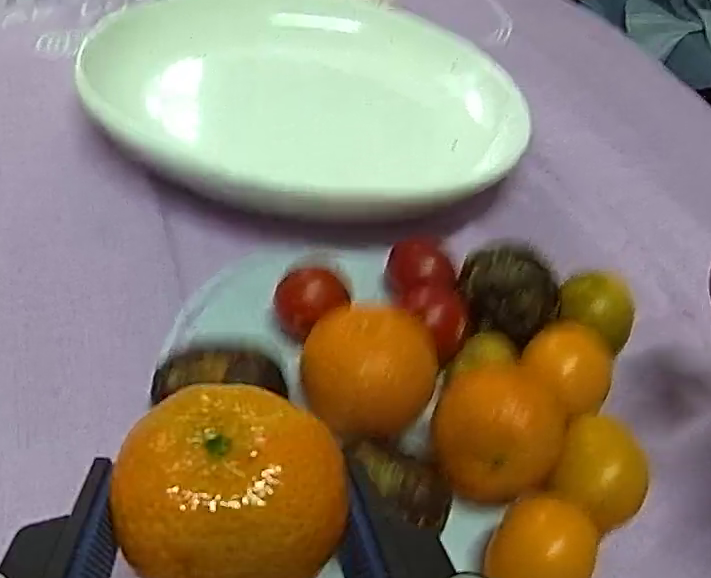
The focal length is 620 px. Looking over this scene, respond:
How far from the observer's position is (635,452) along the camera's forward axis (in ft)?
0.619

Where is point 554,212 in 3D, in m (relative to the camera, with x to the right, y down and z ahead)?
(0.111, -0.042, 0.325)

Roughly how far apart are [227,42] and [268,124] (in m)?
0.102

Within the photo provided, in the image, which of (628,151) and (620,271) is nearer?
(620,271)

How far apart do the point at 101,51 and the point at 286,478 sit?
30.1cm

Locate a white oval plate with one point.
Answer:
(483, 161)

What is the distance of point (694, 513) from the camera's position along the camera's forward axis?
208 millimetres

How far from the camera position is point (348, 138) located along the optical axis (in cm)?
32.8

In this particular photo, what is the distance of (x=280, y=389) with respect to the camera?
19.3cm

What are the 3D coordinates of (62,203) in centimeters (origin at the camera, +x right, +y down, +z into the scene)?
(-13.1, -4.0, 25.5)

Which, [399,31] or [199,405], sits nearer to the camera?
[199,405]

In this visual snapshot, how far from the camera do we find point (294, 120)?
1.082ft

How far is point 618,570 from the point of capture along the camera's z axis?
0.187 metres

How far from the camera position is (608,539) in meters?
0.196

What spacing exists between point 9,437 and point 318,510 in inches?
5.29

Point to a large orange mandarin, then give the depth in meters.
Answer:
[229,508], 0.089 meters

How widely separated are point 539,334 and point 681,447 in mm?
87

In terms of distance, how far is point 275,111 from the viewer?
334 millimetres

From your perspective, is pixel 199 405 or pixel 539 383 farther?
pixel 539 383
